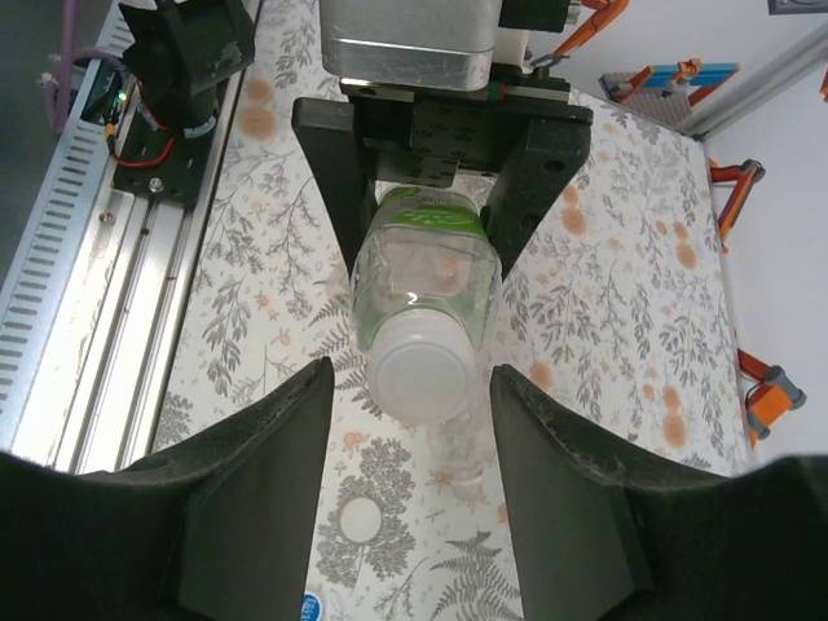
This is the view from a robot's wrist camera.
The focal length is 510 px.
> How far apart are the fingertips and the white cap near (424,375)? I need it in centimetres. Tell me briefly.
About 0.6 cm from the white cap near (424,375).
